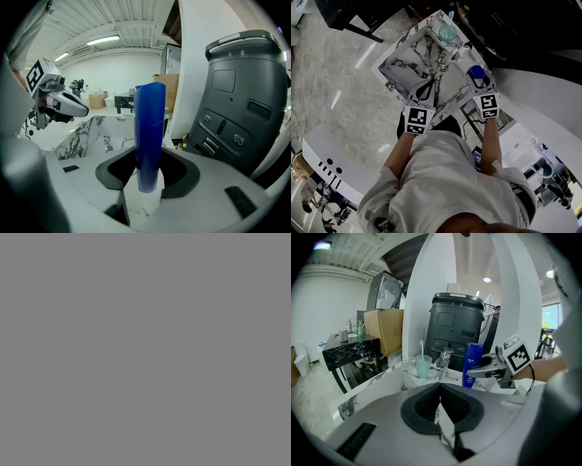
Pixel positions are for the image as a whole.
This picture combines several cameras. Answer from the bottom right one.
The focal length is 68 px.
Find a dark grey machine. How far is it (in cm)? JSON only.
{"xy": [457, 330], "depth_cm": 59.3}
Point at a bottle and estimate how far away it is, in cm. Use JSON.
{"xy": [474, 365], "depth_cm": 20.6}
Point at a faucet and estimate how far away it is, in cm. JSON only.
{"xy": [443, 363], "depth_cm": 24.0}
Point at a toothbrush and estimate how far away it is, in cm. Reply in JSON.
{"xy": [421, 345], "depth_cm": 34.7}
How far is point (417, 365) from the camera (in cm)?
30.7
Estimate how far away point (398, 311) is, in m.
0.598
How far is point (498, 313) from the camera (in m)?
0.555
